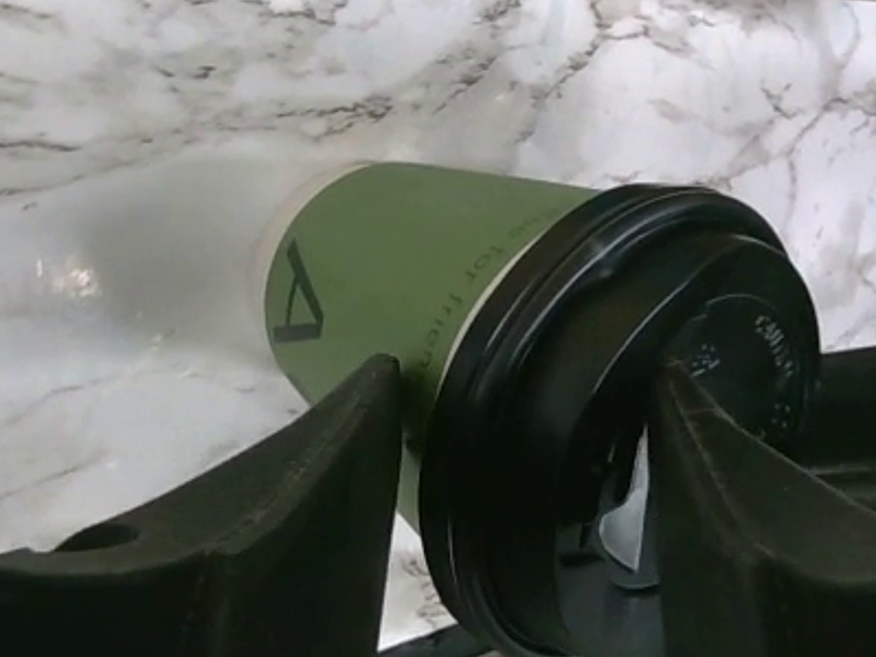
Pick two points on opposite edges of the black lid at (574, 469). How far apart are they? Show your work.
Physical size ≈ 8.9 cm
Opposite edges: (472, 629), (743, 205)
Size in the image = √((743 − 472)² + (629 − 205)²) = 503 px
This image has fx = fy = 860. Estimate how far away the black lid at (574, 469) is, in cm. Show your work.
Distance from the camera = focal length × physical size ÷ size in the image = 860 × 8.9 ÷ 503 = 15.2 cm
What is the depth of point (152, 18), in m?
0.182
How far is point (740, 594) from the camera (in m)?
0.068
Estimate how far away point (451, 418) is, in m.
0.135
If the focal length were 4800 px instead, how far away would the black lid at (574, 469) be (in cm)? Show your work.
Distance from the camera = focal length × physical size ÷ size in the image = 4800 × 8.9 ÷ 503 = 84.9 cm
